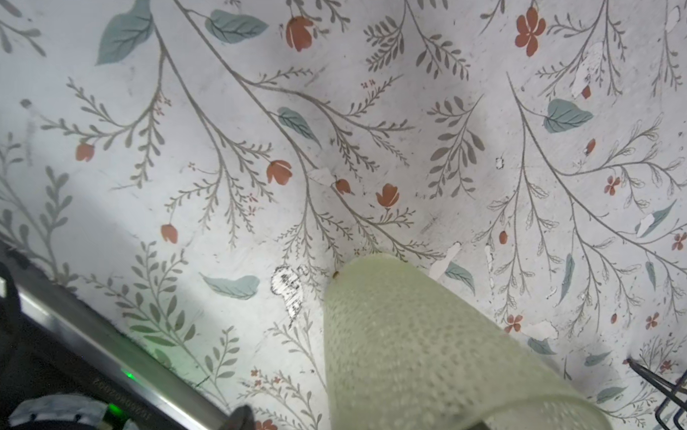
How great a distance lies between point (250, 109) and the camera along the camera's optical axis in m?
0.153

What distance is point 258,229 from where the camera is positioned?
0.549 feet

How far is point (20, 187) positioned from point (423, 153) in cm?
17.8

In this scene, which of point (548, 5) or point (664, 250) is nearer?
point (548, 5)

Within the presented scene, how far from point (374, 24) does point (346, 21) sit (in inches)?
0.51

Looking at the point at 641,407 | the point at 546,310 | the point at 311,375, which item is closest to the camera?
the point at 311,375

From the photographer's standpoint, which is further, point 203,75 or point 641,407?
point 641,407

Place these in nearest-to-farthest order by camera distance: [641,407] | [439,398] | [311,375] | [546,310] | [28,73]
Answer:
1. [439,398]
2. [28,73]
3. [311,375]
4. [546,310]
5. [641,407]

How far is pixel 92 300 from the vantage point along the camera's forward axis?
165mm

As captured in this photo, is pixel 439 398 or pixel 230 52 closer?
pixel 439 398

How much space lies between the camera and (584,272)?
22.2 cm

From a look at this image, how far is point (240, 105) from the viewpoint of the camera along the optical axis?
15.2 cm

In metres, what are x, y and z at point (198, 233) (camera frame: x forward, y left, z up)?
(0.162, 0.069, -0.009)

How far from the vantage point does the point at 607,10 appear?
0.177 metres

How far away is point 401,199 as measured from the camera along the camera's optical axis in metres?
0.180

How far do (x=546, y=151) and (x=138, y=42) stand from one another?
207 millimetres

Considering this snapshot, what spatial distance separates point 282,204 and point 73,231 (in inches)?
3.55

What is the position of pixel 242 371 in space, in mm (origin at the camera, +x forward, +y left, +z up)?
(195, 59, -86)

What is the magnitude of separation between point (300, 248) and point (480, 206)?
0.345 ft

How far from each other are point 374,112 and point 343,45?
0.031 metres

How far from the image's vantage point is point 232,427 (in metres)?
0.085

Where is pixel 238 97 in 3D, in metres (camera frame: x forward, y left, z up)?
(0.151, 0.046, 0.047)

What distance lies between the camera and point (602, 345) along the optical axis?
246mm
